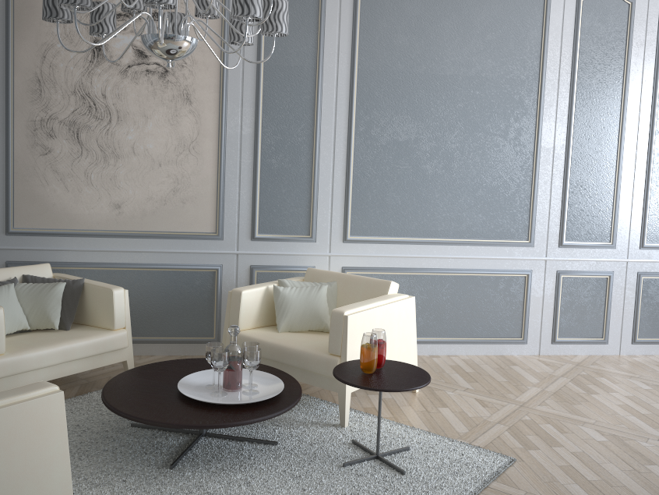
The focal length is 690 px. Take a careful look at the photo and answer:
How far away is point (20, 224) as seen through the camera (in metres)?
4.10

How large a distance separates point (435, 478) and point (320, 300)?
4.19ft

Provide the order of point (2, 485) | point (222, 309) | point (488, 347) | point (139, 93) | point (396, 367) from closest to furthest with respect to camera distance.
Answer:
point (2, 485)
point (396, 367)
point (139, 93)
point (222, 309)
point (488, 347)

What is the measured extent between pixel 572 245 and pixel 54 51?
352 cm

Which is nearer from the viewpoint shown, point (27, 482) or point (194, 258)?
point (27, 482)

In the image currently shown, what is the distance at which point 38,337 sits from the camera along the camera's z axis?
11.3 feet

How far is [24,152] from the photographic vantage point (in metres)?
4.04

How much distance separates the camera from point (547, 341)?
476cm

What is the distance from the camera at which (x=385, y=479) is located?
9.24 ft

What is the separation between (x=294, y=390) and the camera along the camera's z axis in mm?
3119

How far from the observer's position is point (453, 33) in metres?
4.36

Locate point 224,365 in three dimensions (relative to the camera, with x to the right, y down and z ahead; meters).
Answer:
(-0.45, 0.51, 2.97)

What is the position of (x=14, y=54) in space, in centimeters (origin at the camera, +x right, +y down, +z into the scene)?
(-185, -113, 396)

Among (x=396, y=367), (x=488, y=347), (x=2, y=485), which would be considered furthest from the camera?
(x=488, y=347)

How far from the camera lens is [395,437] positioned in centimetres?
323

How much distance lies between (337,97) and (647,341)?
107 inches

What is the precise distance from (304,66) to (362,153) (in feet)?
2.15

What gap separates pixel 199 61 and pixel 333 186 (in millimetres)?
1124

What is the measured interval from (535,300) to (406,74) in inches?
68.6

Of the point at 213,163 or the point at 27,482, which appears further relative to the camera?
the point at 213,163

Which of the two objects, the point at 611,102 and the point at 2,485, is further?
the point at 611,102

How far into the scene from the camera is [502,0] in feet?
14.4

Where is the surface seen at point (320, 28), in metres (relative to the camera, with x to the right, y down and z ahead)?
(-0.06, -1.35, 4.21)
